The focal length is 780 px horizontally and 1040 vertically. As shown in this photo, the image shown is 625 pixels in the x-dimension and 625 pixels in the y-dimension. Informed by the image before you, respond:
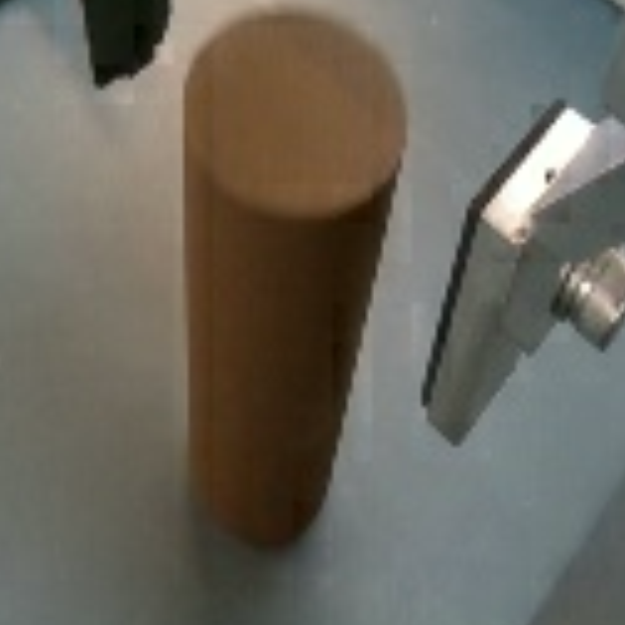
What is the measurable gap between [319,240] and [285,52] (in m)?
0.030

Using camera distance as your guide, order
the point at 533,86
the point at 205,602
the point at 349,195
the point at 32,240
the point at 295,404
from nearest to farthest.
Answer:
the point at 349,195
the point at 295,404
the point at 205,602
the point at 32,240
the point at 533,86

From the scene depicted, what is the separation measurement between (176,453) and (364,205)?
106 mm

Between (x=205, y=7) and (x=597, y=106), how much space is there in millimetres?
151

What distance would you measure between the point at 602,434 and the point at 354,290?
0.122m

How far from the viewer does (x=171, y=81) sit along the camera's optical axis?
28.2cm

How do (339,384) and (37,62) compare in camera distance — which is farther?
(37,62)

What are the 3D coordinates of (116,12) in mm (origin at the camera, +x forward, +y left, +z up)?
(140, 36, 41)

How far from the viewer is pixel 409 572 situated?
0.685 ft

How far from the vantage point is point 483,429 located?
0.232m

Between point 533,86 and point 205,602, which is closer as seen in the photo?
point 205,602

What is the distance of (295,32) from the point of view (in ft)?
0.480

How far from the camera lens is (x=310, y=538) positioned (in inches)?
8.25

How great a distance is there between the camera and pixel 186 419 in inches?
8.71

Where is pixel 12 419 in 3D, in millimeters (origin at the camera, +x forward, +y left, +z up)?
(214, 86, -23)

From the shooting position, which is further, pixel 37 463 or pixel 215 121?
pixel 37 463

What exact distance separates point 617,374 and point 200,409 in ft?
0.449

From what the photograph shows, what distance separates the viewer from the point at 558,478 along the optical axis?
227mm

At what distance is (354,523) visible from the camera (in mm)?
213

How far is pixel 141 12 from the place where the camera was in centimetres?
14.3

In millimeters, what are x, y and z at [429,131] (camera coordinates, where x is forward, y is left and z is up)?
(285, -41, 49)

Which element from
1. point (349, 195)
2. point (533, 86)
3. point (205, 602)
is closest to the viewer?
point (349, 195)

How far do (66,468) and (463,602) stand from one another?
11.1 centimetres
